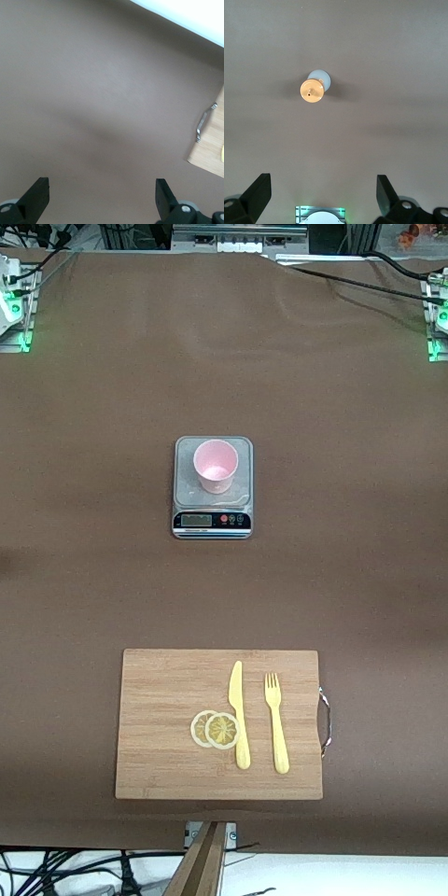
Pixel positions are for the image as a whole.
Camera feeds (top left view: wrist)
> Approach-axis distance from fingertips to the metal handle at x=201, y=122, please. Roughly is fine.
33cm
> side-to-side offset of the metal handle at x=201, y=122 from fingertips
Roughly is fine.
Right by 25cm
